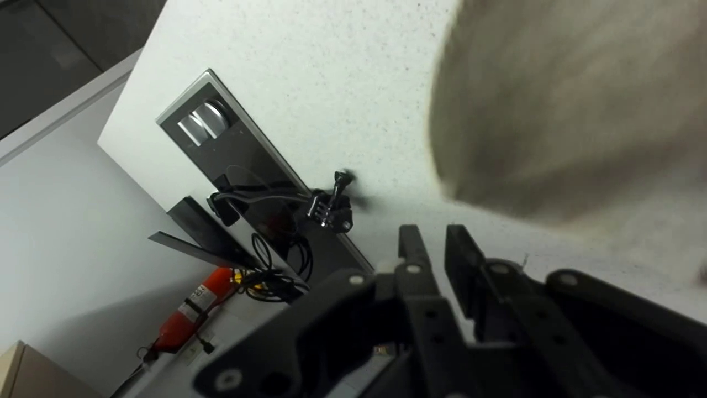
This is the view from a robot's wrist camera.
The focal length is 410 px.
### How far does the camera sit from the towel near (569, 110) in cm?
Roughly 21.5 centimetres.

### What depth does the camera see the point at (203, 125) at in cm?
Roughly 54.6 centimetres.

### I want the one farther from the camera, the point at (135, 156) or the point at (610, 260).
The point at (135, 156).

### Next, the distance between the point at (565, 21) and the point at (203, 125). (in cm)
Roughly 46.9 centimetres.

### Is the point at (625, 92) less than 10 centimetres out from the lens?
No.

